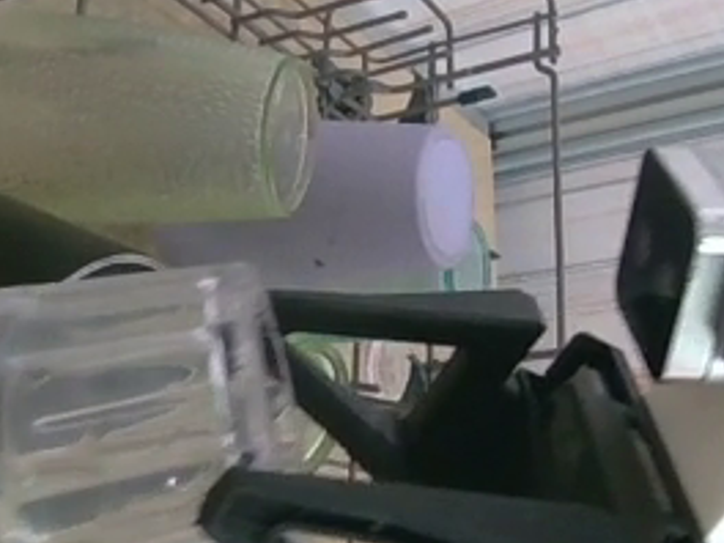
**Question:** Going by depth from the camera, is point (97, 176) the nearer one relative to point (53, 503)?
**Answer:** nope

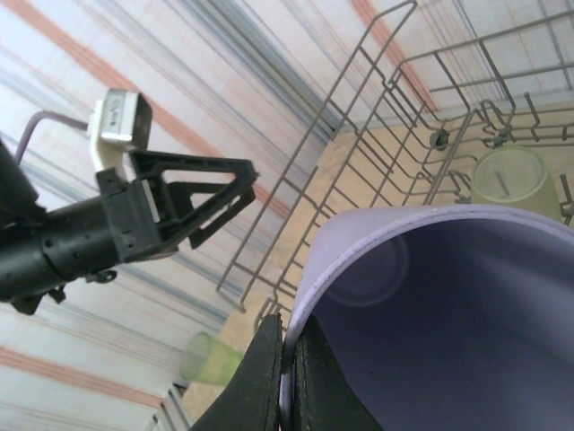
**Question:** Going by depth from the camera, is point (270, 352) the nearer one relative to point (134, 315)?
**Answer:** yep

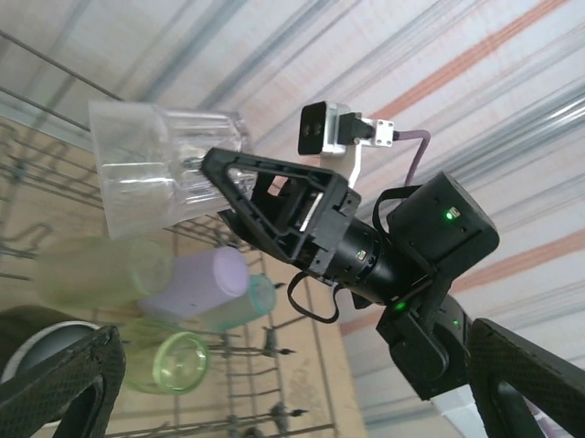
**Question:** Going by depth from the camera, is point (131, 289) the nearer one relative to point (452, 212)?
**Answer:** nope

